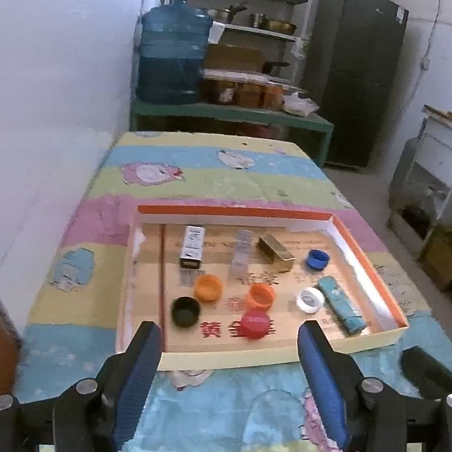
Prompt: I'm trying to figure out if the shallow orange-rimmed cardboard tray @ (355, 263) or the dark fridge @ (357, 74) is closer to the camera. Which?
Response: I'd say the shallow orange-rimmed cardboard tray.

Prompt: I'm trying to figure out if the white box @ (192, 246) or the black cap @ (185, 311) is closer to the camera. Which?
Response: I'd say the black cap.

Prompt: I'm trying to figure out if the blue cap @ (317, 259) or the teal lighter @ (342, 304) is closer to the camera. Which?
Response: I'd say the teal lighter.

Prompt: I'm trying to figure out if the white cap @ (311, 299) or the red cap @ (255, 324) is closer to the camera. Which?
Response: I'd say the red cap.

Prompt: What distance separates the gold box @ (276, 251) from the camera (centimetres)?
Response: Around 37.1 cm.

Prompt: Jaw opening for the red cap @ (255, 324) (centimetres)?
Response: 3.1 cm, roughly.

